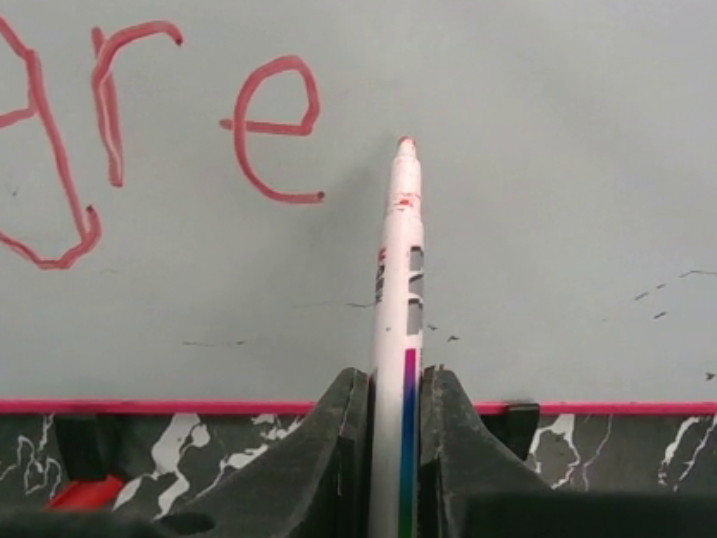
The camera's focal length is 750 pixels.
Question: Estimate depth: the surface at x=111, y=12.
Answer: Approximately 18.4 centimeters.

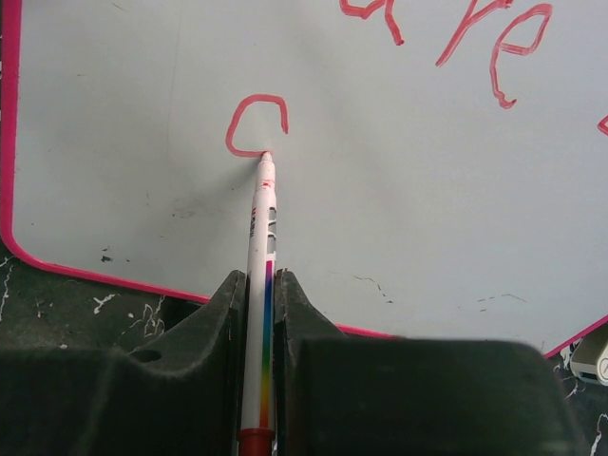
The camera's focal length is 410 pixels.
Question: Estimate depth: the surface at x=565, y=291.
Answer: Approximately 29.9 centimeters.

